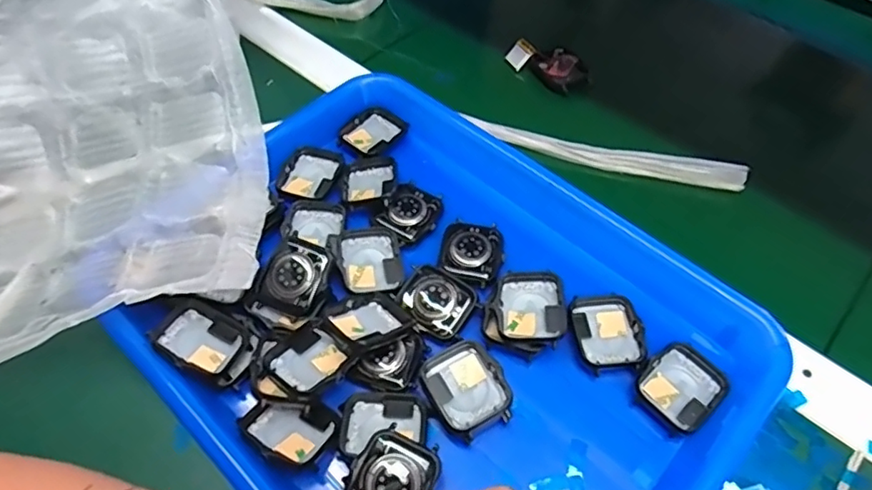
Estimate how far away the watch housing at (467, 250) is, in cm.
35.2
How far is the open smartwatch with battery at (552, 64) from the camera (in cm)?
47.1
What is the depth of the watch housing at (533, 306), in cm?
32.4
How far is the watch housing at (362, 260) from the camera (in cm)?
34.8
